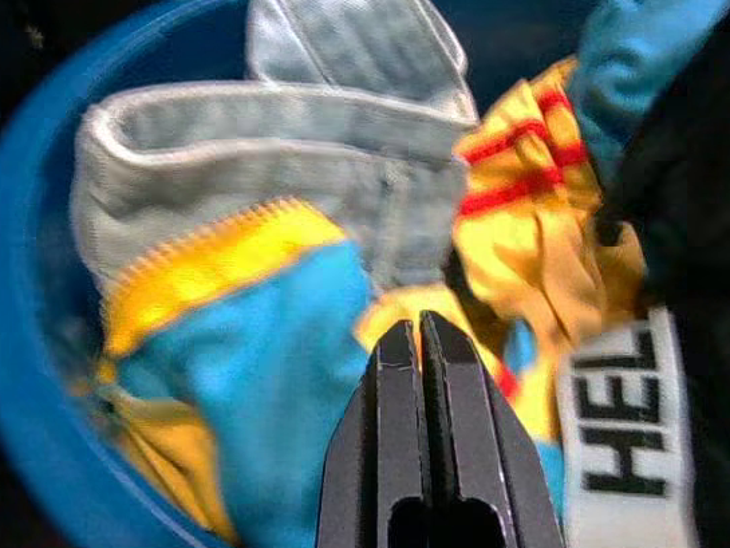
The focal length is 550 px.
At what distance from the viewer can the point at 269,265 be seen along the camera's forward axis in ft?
0.48

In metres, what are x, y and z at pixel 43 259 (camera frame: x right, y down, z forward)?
(-0.085, -0.004, 0.142)

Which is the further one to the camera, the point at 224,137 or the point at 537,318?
the point at 537,318

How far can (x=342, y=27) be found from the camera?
192 millimetres

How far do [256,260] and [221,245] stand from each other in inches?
0.44

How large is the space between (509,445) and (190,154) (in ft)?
0.35

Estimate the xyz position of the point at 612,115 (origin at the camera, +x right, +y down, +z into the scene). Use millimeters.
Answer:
(109, -70, 244)

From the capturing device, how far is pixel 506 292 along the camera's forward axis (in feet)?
0.77

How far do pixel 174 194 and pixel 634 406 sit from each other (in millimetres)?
145

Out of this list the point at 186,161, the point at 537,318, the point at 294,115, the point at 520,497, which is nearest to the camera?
the point at 520,497

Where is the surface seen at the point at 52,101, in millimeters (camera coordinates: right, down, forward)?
(-100, -55, 171)

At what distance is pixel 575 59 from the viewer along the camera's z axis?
262 millimetres

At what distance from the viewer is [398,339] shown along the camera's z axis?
98 millimetres

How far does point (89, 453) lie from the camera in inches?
4.04

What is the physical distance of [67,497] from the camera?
97mm

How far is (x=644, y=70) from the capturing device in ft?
0.76

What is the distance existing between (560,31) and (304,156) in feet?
0.62

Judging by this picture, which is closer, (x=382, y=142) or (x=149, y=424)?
(x=149, y=424)

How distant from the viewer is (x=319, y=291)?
142 mm

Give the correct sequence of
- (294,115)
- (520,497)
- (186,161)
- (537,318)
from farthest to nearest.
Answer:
(537,318) → (294,115) → (186,161) → (520,497)

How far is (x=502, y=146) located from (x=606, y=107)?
0.152ft

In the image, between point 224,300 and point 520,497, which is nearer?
point 520,497

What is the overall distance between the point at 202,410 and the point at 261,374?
0.058ft
